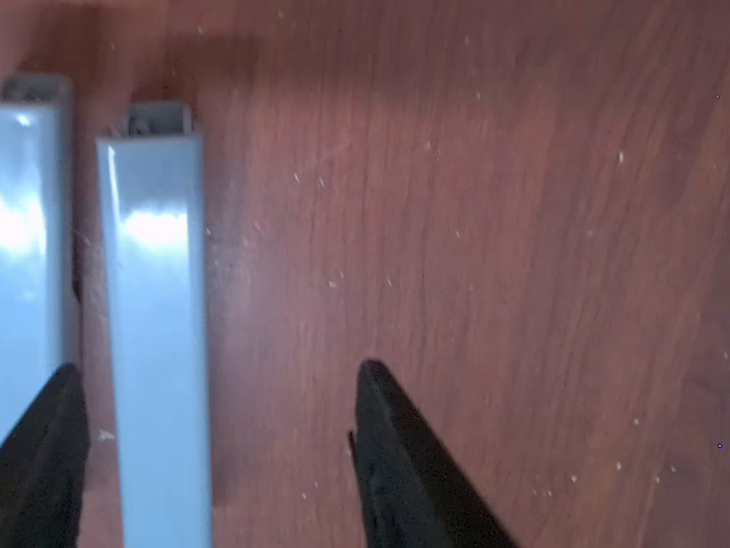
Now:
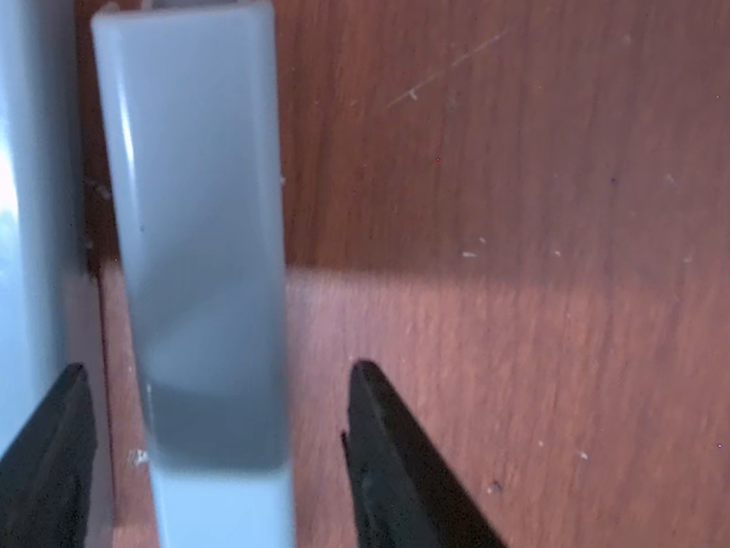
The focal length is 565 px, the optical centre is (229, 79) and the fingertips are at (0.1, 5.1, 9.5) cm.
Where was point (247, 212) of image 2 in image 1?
[184, 257]
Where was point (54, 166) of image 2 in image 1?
[64, 225]
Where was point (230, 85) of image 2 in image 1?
[177, 186]
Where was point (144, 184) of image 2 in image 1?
[124, 243]
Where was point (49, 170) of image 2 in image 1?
[63, 228]
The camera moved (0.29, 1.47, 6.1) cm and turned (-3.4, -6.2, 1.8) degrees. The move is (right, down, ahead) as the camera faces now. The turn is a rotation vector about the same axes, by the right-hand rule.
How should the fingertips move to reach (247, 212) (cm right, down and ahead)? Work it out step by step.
Same point in image 1: (184, 257)
Lens distortion: small
With the camera's turn undone = (184, 257) rotated by (3.4, 6.2, -1.8) degrees = (250, 221)
Parallax in y = 221 - 212 = 9 px, too small to triangulate
Estimated depth ≈ 8.8 cm
Right of the camera ≈ 0.3 cm
Down from the camera ≈ 1.9 cm
From the fingertips = (right, down, depth) - fingertips = (0.3, 1.9, 8.8) - (0.1, 5.1, 9.5) = (0.2, -3.2, -0.7) cm
Between the fingers? no
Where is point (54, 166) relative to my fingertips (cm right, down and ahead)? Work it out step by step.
Same point in image 1: (64, 225)
Lens distortion: small
With the camera's turn undone = (64, 225) rotated by (3.4, 6.2, -1.8) degrees = (134, 191)
Parallax in x = 134 - 54 = 80 px
Pixels from centre = 134 - 229 = -95 px
Depth = (focal length · move right - pixels from centre · move ahead) / parallax = (565 · 0.29 - (-95) · 6.1) / 80 = (163.85 - (-579.5)) / 80 = 743.35 / 80 = 9.3 cm
Right of the camera = (x - centre x) · depth / focal length = (54 - 229) · 9.3 / 565 = -2.9 cm
Down from the camera = (y - centre y) · depth / focal length = (166 - 79) · 9.3 / 565 = 1.4 cm
From the fingertips = (right, down, depth) - fingertips = (-2.9, 1.4, 9.3) - (0.1, 5.1, 9.5) = (-3.0, -3.7, -0.2) cm
Between the fingers? no
